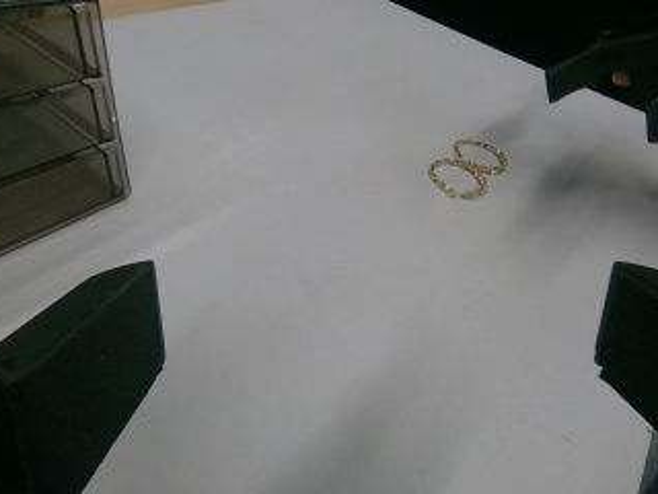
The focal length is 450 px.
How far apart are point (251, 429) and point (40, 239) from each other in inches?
5.66

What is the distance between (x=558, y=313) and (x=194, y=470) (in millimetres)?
205

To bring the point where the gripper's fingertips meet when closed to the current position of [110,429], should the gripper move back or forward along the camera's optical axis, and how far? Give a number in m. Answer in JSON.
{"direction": "back", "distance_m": 0.042}

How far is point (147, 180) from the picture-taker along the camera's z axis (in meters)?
0.269

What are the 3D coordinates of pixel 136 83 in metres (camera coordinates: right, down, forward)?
(-0.146, -0.124, 0.341)

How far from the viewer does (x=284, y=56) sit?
0.415 metres

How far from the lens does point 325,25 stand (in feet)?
1.598

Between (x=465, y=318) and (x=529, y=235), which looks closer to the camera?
(x=465, y=318)

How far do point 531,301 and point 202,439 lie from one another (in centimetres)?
18.9

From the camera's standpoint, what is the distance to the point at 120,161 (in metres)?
0.235

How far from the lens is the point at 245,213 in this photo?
0.263 m

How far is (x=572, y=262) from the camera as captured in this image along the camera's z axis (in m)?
0.284

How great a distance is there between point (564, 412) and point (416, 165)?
0.191 metres

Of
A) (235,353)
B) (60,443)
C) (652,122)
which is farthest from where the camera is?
(652,122)

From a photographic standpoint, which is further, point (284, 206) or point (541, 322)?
point (284, 206)

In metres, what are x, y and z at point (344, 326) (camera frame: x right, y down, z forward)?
(0.008, 0.039, 0.220)

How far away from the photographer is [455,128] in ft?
1.239

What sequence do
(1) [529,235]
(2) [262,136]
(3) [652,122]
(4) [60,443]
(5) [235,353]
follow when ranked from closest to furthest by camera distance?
(4) [60,443] → (5) [235,353] → (3) [652,122] → (1) [529,235] → (2) [262,136]

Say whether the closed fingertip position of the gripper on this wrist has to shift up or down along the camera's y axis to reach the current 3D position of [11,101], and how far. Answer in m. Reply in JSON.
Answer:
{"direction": "up", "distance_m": 0.065}

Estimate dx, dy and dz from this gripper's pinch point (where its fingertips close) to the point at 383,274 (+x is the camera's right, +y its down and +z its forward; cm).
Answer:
(1.8, 0.8, 13.5)

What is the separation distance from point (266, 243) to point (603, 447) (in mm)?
191

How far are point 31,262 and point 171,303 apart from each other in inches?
2.76

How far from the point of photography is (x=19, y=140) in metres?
0.190

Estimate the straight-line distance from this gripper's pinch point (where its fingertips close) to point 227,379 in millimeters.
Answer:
107

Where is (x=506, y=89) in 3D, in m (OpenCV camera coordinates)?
(0.184, -0.163, 0.456)

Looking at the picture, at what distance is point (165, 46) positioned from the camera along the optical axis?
38.8 centimetres

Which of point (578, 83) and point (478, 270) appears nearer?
point (478, 270)
